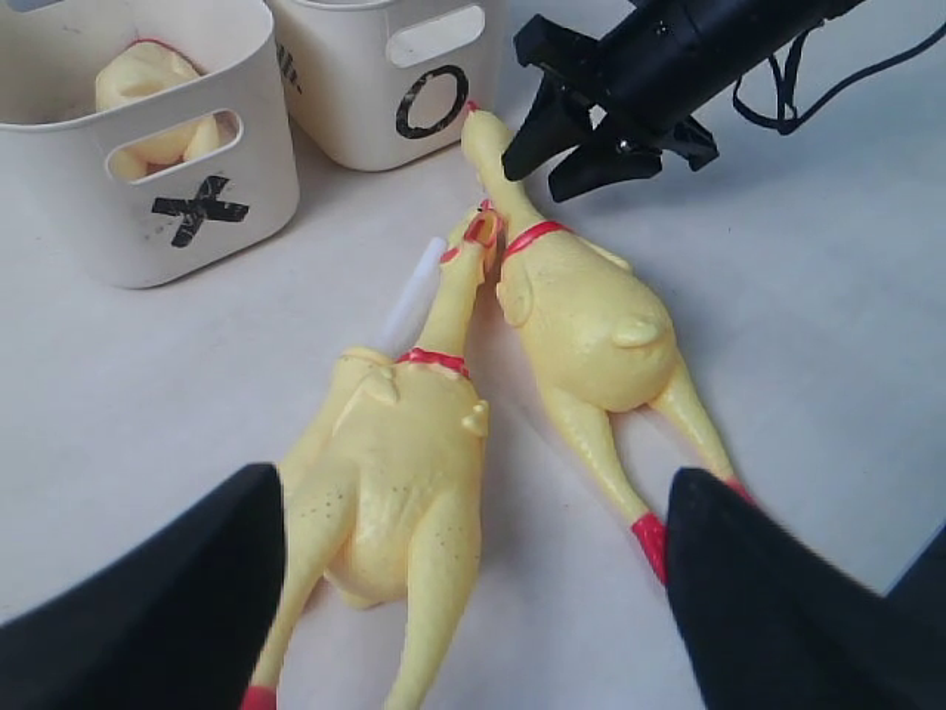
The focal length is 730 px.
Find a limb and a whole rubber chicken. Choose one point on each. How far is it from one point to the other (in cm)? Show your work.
Limb: pixel (445, 543), depth ≈ 31.9 cm
Whole rubber chicken: pixel (382, 474), depth ≈ 33.2 cm
Gap in the image plane ≈ 4.0 cm
Depth gap = 33.2 − 31.9 = 1.3 cm
Total distance = √(gap in the image plane² + depth gap²) = √(4.0² + 1.3²) = 4.2 cm
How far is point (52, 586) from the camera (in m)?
0.379
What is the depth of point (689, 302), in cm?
49.7
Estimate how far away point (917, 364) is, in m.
0.464
